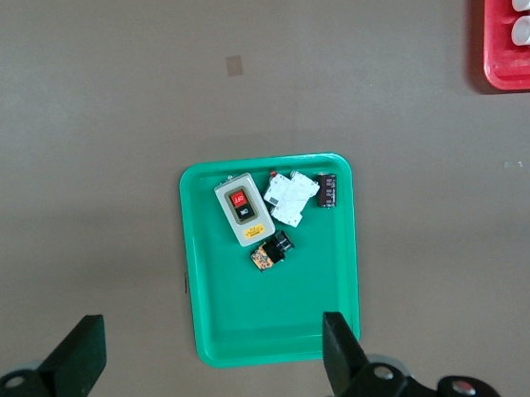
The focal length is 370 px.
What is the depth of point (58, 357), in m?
0.117
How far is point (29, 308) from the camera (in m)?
0.606
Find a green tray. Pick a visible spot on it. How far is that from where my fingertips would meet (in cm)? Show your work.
Where the fingertips would meet: at (215, 320), depth ≈ 16.4 cm
Green tray: at (256, 317), depth ≈ 61.0 cm
Forward = object depth − fingertip depth = 61.0 − 16.4 = 44.6 cm
Right of the fingertips ≈ 3.9 cm
Down from the fingertips ≈ 16.4 cm
Total distance = √(forward² + right² + down²) = √(44.6² + 3.9² + 16.4²) = 47.7 cm
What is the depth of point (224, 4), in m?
0.554
